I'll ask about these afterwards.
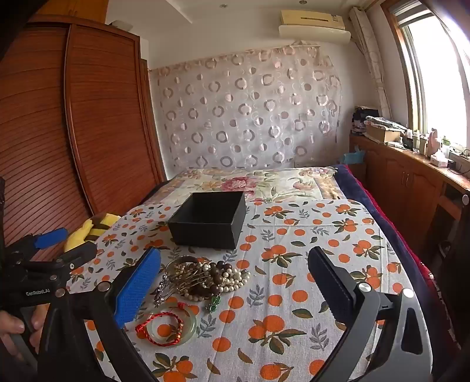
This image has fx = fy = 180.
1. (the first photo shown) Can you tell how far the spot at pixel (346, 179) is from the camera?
111.4 cm
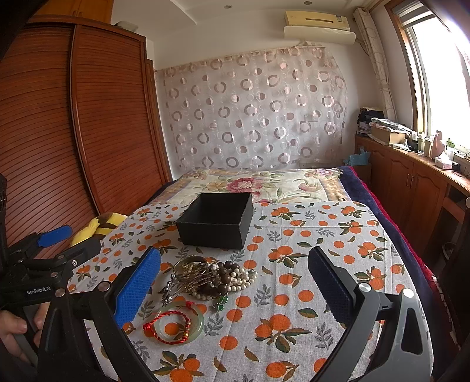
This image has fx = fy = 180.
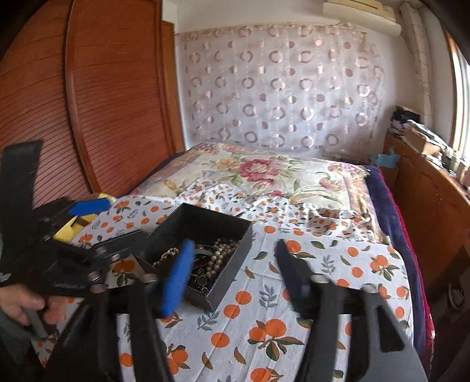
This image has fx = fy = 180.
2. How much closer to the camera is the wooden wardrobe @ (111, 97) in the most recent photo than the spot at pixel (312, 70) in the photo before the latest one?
85.1 cm
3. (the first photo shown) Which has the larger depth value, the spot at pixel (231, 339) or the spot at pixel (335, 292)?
the spot at pixel (231, 339)
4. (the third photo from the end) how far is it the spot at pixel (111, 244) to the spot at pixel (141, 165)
103.1 cm
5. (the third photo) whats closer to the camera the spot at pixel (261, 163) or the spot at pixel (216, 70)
the spot at pixel (261, 163)
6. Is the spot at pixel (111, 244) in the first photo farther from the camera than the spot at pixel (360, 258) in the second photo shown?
yes
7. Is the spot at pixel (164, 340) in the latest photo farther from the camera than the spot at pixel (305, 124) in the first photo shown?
no
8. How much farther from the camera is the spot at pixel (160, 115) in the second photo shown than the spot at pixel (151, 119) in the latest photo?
109.4 cm
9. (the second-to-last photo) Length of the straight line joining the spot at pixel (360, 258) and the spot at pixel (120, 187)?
122.0 cm
